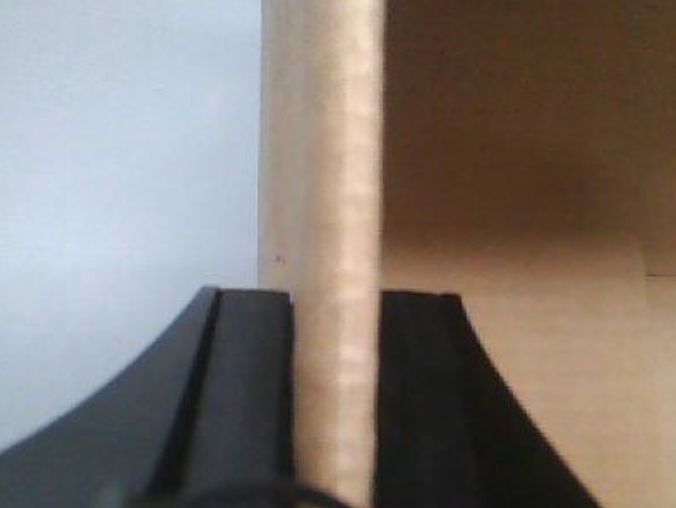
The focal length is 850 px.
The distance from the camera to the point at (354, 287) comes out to 3.7 in.
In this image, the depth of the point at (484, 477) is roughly 3.2 in.
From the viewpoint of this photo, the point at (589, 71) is 13.9 in away.
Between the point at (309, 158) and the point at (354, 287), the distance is 0.6 in.
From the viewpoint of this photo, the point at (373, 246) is 3.7 in away.
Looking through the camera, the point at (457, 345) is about 4.0 in away.
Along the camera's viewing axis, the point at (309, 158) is 3.9 in out.
